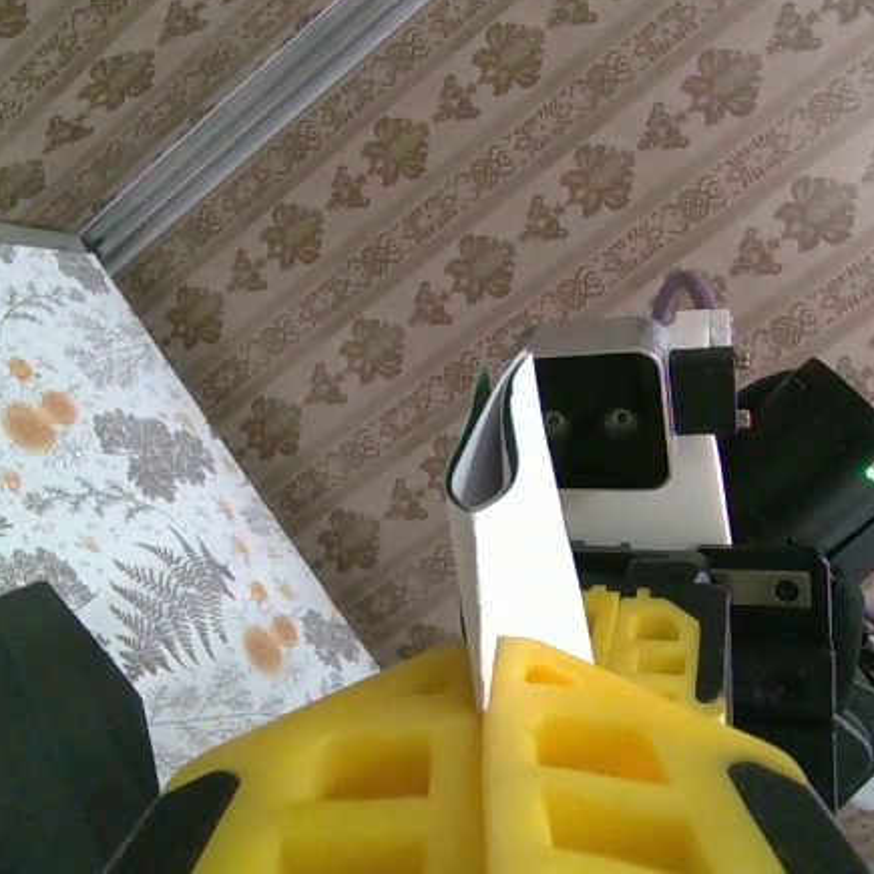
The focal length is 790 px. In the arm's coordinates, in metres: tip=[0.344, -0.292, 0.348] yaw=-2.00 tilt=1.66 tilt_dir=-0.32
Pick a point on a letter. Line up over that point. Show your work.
Letter: at (511, 513)
Where the gripper would land: (482, 679)
Error right in the picture ~ -0.013 m (measured parallel to the ground, though from here the point appears right of the landing spot)
Error up in the picture ~ 0.005 m
Picture right, in the arm's axes = (cos(yaw), sin(yaw)) = (cos(-2.00), sin(-2.00)) = (-0.416, -0.909)
Picture up, in the arm's axes = (-sin(yaw), cos(yaw)) = (0.909, -0.416)
Move = error right * picture right + error up * picture up = -0.013 * (-0.416, -0.909) + 0.005 * (0.909, -0.416) = (0.010, 0.010) m
Target = tip + move = (0.344, -0.292) + (0.010, 0.010) = (0.354, -0.282) m
Distance to move = sqrt(0.010**2 + 0.010**2) = 0.014 m
Lined up before moving (within 0.02 m)? 0.014 < 0.02, so yes
